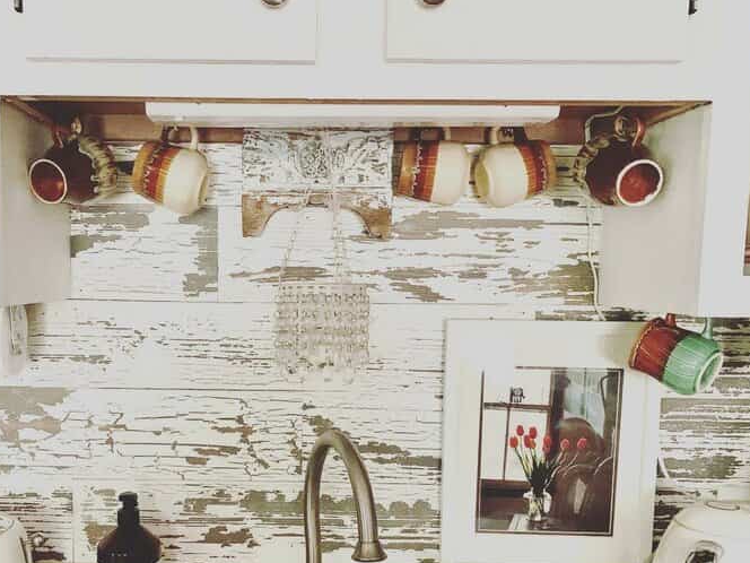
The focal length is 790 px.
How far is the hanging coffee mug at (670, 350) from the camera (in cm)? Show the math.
Opposite edges: (638, 335), (716, 376)
Physical size ≈ 13.1 cm
Size in the image = √((716 - 638)² + (376 - 335)²) = 88 px
Distance = focal length · physical size / size in the image = 790 · 13.1 / 88 = 117.6 cm
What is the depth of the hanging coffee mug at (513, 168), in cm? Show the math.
Opposite edges: (471, 168), (555, 168)
Physical size ≈ 12.4 cm
Size in the image = 555 - 471 = 84 px
Distance = focal length · physical size / size in the image = 790 · 12.4 / 84 = 116.6 cm
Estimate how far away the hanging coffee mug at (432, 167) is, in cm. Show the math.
Opposite edges: (395, 171), (470, 171)
Physical size ≈ 11.4 cm
Size in the image = 470 - 395 = 75 px
Distance = focal length · physical size / size in the image = 790 · 11.4 / 75 = 120.1 cm
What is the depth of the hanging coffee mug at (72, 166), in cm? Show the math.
Opposite edges: (27, 170), (117, 170)
Physical size ≈ 13.2 cm
Size in the image = 117 - 27 = 90 px
Distance = focal length · physical size / size in the image = 790 · 13.2 / 90 = 115.9 cm
